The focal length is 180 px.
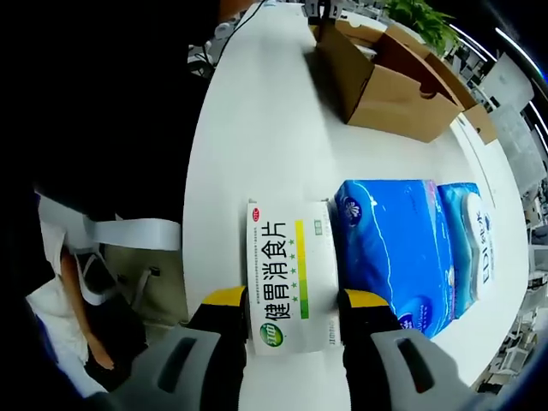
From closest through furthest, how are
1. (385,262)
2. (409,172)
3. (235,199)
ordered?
(385,262) → (235,199) → (409,172)

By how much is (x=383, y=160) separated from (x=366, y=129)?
49mm

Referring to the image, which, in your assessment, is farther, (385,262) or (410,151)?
(410,151)

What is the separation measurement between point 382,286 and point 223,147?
0.191 m

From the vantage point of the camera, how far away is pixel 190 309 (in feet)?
0.419

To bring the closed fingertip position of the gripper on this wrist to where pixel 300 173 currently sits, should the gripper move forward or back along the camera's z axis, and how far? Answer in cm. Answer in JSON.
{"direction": "forward", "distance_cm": 4.8}

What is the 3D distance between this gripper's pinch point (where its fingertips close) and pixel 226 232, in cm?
7.8

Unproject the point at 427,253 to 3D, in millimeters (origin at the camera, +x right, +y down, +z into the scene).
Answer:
(99, 31, 96)

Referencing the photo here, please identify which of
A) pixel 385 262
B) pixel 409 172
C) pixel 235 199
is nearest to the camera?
pixel 385 262

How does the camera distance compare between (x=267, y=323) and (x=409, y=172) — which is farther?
(x=409, y=172)

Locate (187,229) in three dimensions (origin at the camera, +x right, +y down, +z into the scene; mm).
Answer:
(-93, 19, 150)

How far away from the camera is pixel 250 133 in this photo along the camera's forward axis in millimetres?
188

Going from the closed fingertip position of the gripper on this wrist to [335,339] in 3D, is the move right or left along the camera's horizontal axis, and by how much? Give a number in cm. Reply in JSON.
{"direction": "right", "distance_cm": 1.9}

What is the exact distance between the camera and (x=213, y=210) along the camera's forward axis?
158mm

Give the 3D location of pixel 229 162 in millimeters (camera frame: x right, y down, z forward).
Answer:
(-58, -49, 175)

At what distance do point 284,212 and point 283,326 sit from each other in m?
0.076

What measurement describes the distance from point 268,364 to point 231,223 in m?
0.137

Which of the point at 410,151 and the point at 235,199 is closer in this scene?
the point at 235,199

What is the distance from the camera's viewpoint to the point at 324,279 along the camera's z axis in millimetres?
106

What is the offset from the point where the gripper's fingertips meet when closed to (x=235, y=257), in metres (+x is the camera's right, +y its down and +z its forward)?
(-0.056, -0.014, 0.019)

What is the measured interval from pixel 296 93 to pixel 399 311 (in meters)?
0.269

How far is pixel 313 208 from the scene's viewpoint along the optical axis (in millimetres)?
124

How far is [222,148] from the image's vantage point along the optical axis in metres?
0.180

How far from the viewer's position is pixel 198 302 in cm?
13.1

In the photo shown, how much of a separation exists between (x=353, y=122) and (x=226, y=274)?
0.719ft

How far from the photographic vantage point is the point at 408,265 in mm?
93

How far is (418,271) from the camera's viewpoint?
9.1 centimetres
